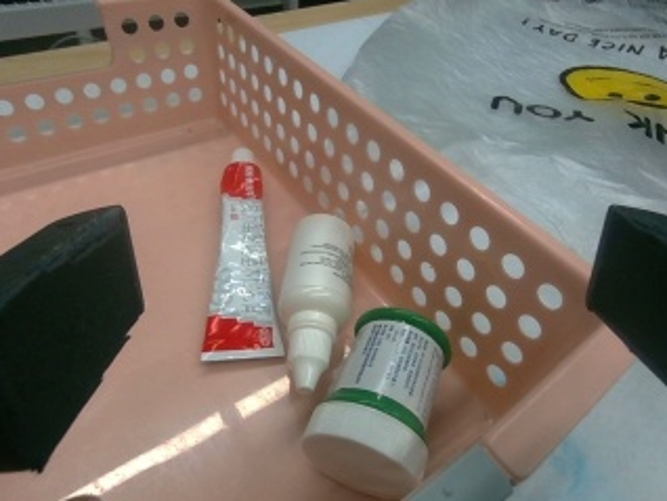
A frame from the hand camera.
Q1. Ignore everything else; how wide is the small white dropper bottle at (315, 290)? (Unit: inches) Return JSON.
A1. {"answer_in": 1.1}

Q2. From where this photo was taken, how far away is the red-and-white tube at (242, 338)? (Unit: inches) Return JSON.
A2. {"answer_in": 7.6}

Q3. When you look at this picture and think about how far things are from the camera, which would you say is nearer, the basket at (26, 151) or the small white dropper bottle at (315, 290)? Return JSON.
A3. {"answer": "small white dropper bottle"}

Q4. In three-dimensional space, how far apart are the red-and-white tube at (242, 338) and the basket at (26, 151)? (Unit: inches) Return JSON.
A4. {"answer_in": 7.3}

